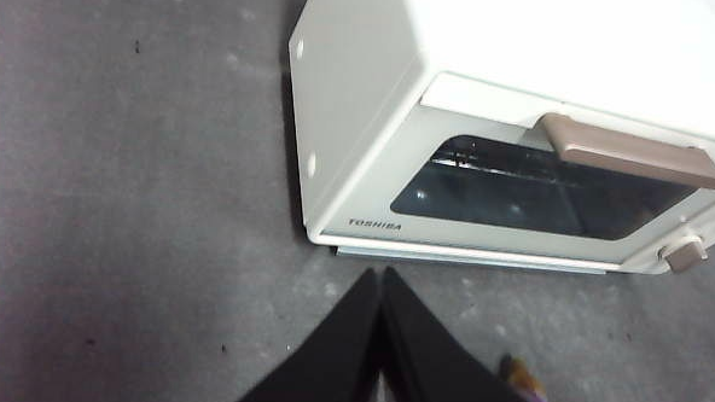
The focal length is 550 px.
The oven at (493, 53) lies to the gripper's right.
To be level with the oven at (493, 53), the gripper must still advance one hundred seventy-four millimetres.
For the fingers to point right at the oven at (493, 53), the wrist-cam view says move up.
